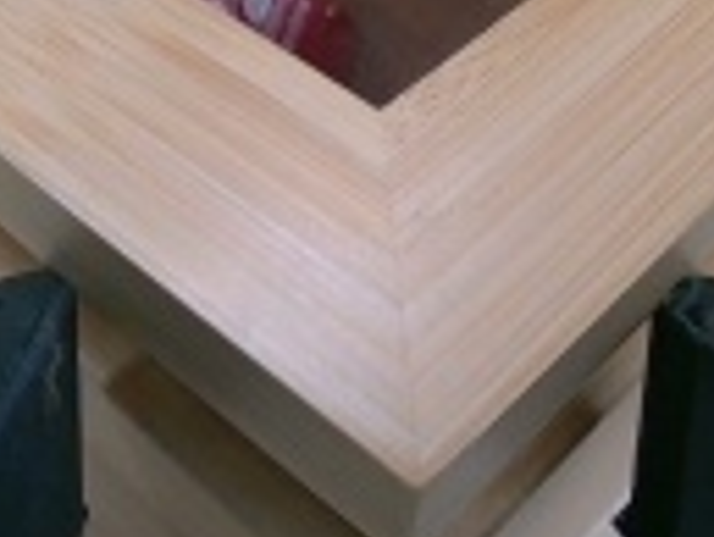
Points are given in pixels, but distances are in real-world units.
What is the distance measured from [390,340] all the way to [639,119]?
0.094 feet

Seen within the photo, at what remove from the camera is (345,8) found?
0.18 metres

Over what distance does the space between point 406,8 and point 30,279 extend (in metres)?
0.09

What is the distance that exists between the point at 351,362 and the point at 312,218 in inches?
0.47

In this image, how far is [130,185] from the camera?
0.284 feet

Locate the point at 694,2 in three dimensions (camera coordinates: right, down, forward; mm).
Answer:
(28, -22, 102)

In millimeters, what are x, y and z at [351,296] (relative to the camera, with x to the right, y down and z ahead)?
(-1, 2, 82)

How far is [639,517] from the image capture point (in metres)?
0.10

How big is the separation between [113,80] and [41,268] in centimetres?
1.6

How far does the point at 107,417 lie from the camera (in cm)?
9.8

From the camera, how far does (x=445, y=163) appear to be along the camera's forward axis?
0.295 ft

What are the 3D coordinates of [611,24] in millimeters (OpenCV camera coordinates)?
(20, -20, 99)

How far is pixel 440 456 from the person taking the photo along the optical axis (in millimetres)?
77

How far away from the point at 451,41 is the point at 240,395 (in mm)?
94

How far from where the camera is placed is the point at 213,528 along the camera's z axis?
0.313 ft

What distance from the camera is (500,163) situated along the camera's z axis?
0.09 meters

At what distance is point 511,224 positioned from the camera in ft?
0.29
